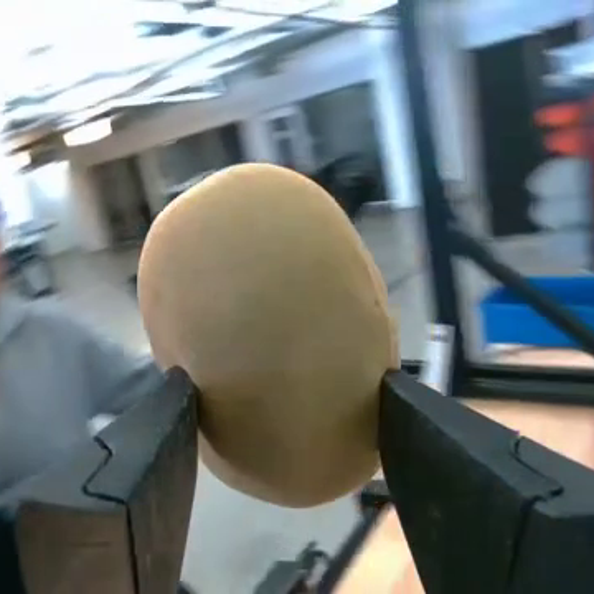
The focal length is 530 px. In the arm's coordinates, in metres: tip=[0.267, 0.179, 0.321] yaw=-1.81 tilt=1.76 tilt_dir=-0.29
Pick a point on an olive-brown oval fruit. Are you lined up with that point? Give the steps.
Olive-brown oval fruit: at (259, 282)
Where the gripper would land if it went straight down: (283, 390)
Gap right in the image ≈ -0.001 m
Gap up in the image ≈ -0.015 m (measured parallel to the ground, though from here the point appears above the landing spot)
Image right, in the arm's axes = (cos(yaw), sin(yaw)) = (cos(-1.81), sin(-1.81)) = (-0.237, -0.972)
Image up, in the arm's axes = (-sin(yaw), cos(yaw)) = (0.972, -0.237)
Move = gap right × image right + gap up × image up = -0.001 × (-0.237, -0.972) + (-0.015) × (0.972, -0.237) = (-0.014, 0.005) m
Target = tip + move = (0.267, 0.179) + (-0.014, 0.005) = (0.253, 0.184) m
Distance to move = √((-0.014)² + 0.005²) = 0.015 m
Lined up (within 0.02 m)? 0.015 < 0.02, so yes
